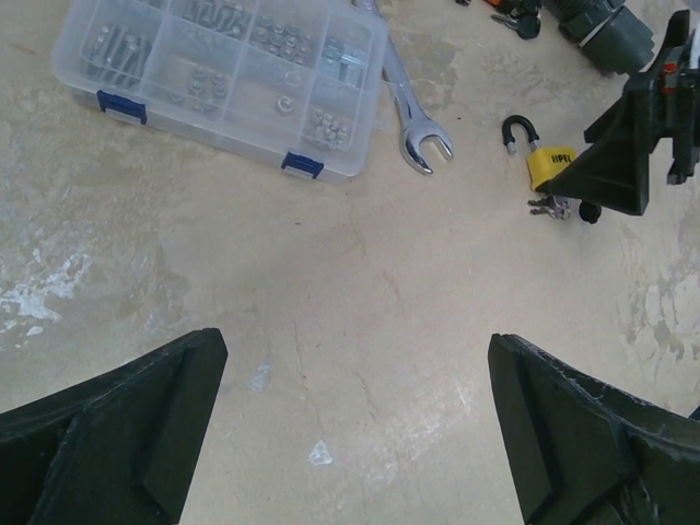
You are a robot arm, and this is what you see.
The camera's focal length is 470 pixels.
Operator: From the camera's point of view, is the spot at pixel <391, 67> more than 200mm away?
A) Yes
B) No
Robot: A
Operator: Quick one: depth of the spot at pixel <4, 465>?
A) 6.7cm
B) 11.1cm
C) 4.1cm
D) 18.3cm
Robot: A
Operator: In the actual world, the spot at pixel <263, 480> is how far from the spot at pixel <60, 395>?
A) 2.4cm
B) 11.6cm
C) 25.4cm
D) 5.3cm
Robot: C
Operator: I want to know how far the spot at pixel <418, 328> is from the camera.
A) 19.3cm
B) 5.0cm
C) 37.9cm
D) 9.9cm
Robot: C
